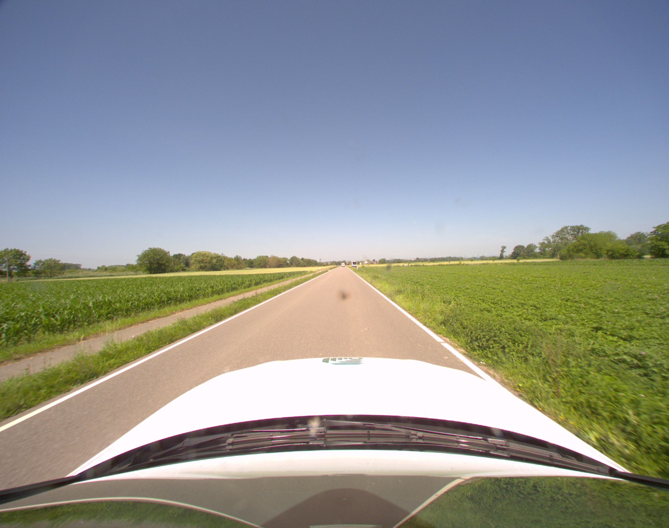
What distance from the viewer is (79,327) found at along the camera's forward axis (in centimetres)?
879

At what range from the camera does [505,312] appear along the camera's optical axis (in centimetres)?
773

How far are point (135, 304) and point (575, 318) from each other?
51.7 feet

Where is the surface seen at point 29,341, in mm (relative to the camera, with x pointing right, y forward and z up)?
(-8933, 7216, -2258)

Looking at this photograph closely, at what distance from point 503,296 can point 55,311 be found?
1732cm

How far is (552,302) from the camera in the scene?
32.0 feet

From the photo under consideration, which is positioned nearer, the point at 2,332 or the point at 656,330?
the point at 656,330

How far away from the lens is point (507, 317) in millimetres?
6984

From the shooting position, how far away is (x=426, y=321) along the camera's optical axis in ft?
20.9

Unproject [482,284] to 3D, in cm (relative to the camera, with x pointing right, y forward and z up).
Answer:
(933, 1637, -142)

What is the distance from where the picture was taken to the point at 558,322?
6.50 meters

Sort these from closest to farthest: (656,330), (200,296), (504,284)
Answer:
(656,330) < (200,296) < (504,284)

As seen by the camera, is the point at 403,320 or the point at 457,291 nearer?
the point at 403,320

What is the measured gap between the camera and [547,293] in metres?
12.1

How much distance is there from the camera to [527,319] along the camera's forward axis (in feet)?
23.5

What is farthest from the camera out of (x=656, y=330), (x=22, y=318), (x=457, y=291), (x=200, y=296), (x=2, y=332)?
(x=200, y=296)

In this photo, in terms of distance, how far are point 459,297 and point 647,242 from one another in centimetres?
9993

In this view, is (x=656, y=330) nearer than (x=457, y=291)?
Yes

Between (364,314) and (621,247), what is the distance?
113977 mm

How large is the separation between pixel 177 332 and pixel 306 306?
13.6 ft

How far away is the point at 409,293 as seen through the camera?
10757 mm

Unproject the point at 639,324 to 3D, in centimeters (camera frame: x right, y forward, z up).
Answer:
(748, 623, -151)

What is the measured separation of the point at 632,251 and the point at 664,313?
105 meters
